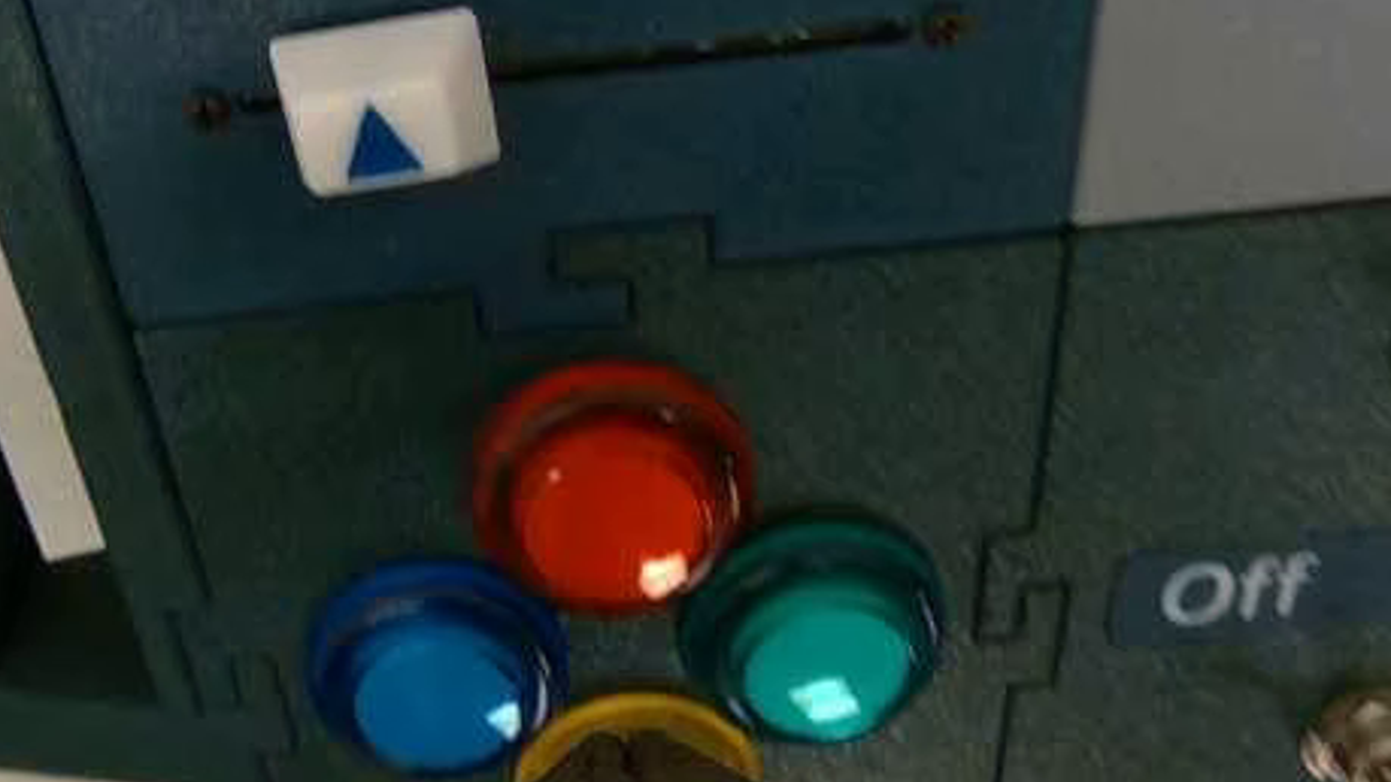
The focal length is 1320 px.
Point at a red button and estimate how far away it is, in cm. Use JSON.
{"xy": [613, 450], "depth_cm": 14.3}
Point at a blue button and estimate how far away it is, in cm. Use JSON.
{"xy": [434, 656], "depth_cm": 15.7}
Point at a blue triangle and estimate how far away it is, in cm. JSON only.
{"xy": [380, 156], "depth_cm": 11.5}
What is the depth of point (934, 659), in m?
0.163
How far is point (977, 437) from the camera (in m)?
0.150
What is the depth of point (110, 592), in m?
0.184
